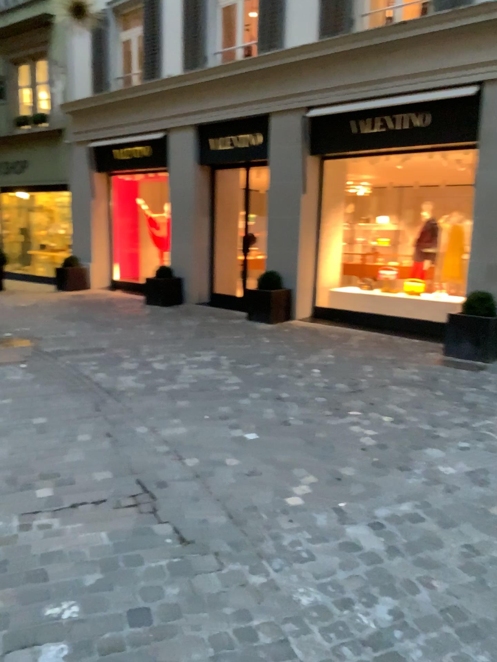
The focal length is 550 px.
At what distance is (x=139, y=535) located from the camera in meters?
2.44

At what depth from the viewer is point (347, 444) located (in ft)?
11.7

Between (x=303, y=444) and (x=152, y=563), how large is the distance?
59.7 inches

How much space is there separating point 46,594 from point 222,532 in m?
0.78

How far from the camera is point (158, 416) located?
4.05 m

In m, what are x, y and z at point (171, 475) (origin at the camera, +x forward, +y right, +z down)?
(3.07, -0.43, 0.84)

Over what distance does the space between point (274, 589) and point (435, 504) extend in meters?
1.09

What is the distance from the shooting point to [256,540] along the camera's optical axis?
7.99 feet

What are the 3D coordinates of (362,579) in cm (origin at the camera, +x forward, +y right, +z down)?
(217, 45, 100)

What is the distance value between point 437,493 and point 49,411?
2725 mm

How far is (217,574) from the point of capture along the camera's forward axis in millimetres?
2188

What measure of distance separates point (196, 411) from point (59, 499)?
1.56m

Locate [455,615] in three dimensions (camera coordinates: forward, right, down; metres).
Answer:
(1.98, 0.74, 1.05)

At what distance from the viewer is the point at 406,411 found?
425cm

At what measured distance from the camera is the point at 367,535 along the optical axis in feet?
8.14

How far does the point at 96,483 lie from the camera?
9.62ft

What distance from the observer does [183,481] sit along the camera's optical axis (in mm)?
3010
